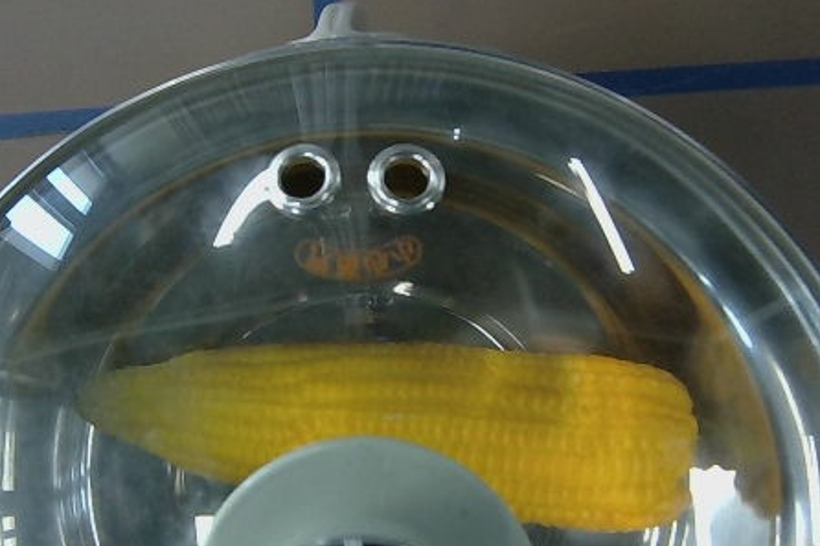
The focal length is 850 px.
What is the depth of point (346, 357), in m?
0.24
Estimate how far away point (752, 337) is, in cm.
20.1
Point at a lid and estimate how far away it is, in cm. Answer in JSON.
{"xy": [377, 203], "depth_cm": 22.5}
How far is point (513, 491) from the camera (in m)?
0.23
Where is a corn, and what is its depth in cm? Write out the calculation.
Location: (581, 438)
Endpoints: (93, 382), (693, 455)
Size in the image = sqrt((693 - 93)^2 + (455 - 382)^2) = 604 px
Physical size: about 16.9 cm
Distance = focal length * physical size / size in the image = 850 * 16.9 / 604 = 23.8 cm
